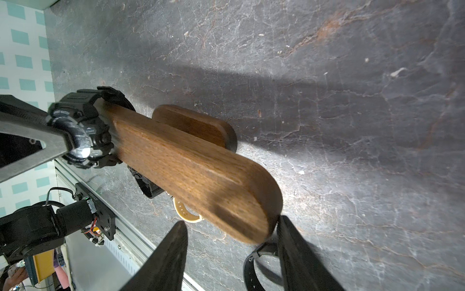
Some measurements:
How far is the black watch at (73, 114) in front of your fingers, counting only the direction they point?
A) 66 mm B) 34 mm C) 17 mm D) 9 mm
A)
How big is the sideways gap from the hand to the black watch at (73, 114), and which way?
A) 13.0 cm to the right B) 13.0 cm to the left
B)
